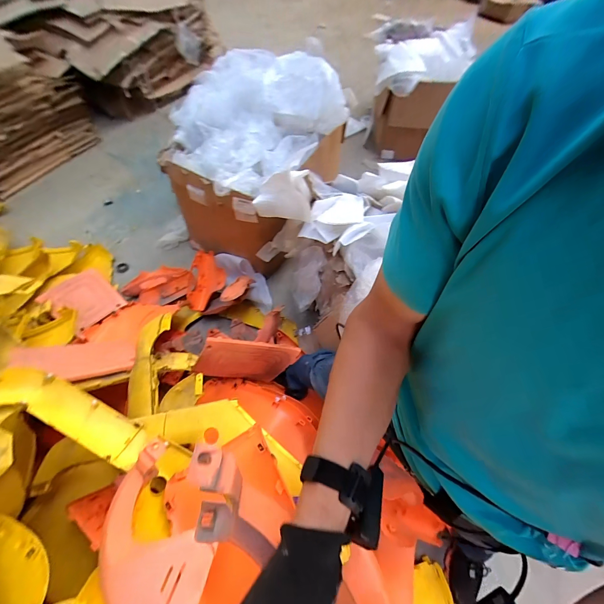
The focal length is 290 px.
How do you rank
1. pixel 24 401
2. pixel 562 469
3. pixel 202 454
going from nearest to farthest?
pixel 562 469
pixel 202 454
pixel 24 401

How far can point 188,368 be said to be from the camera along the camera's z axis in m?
1.028

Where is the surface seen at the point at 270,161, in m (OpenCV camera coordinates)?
(-0.137, -0.601, 1.254)

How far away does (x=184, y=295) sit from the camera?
1.399 meters

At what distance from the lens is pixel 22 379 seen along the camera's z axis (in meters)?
0.745

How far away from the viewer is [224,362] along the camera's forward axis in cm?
103.2

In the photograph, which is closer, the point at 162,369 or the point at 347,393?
the point at 347,393

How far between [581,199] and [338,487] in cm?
27.0

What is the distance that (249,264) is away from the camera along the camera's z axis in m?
1.418

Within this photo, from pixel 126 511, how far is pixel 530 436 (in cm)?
68.5

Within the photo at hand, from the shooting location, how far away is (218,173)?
120.2 centimetres

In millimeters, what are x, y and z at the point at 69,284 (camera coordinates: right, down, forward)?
(-1129, -86, 1420)

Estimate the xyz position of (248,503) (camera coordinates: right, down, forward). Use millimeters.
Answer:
(-57, 215, 311)

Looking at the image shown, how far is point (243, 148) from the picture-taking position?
125.8 centimetres

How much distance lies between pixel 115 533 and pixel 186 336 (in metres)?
0.833

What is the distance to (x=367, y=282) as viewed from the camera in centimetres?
80.6

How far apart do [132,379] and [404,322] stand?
2.798ft

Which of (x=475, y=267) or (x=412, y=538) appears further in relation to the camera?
(x=412, y=538)

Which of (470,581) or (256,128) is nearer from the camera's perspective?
(470,581)

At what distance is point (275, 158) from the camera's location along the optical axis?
49.67 inches

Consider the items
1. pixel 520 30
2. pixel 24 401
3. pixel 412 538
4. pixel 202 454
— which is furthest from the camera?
pixel 412 538

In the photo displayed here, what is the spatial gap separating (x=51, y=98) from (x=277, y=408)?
2551mm

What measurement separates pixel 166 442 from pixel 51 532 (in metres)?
0.452
